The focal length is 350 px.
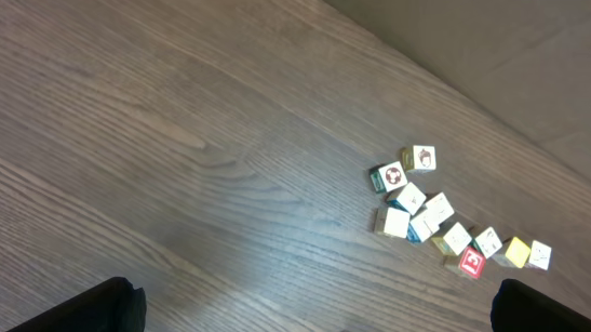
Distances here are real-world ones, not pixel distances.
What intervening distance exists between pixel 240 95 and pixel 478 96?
1.103 ft

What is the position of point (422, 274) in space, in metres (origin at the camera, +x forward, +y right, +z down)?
(0.442, 0.164, 0.139)

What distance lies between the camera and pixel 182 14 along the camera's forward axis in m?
0.441

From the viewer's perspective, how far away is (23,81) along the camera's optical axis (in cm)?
38.6

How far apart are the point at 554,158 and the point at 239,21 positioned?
0.506 meters

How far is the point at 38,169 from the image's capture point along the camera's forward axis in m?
0.372

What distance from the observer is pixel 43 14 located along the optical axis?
1.329 ft

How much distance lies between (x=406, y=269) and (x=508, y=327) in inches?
15.02

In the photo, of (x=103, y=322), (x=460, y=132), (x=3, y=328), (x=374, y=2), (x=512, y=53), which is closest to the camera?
(x=103, y=322)

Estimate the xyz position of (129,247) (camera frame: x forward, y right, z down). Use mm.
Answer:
(376, -178, 87)

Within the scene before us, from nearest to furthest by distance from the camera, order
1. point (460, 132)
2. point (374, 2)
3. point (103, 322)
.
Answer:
point (103, 322)
point (374, 2)
point (460, 132)

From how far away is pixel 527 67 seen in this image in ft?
1.355

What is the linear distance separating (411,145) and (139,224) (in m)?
0.351

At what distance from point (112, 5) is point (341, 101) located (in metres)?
0.300

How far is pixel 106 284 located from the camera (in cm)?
9.0

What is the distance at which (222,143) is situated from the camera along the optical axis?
42.0cm

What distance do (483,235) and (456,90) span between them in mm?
212

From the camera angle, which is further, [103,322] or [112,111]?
[112,111]

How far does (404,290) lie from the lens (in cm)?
43.3

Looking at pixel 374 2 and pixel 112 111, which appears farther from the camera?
pixel 374 2

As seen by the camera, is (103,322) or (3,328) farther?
(3,328)

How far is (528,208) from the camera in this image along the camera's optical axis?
49.8cm

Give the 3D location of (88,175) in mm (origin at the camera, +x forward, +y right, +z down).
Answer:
(381, -223, 11)
